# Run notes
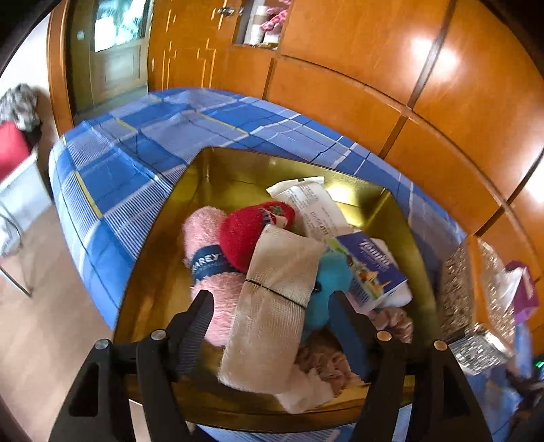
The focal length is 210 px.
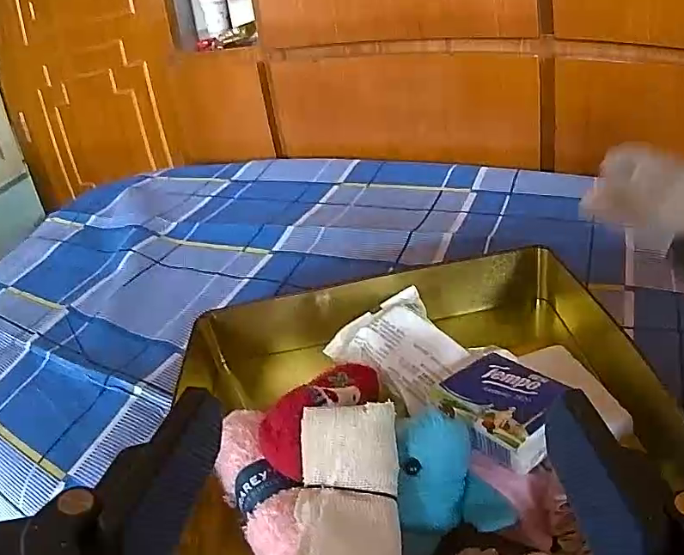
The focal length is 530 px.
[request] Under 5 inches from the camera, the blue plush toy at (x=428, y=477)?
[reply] No
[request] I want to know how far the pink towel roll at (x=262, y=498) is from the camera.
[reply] Roughly 10.0 inches from the viewpoint.
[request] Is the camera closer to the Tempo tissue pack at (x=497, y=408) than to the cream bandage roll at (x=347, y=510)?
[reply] No
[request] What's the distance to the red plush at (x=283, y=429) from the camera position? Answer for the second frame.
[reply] 10.9 inches, roughly.
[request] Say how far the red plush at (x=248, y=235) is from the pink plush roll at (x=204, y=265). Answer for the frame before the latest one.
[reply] Roughly 1.6 inches.
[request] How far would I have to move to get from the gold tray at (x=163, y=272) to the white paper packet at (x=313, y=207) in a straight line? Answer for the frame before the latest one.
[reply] Somewhere around 6.6 inches.
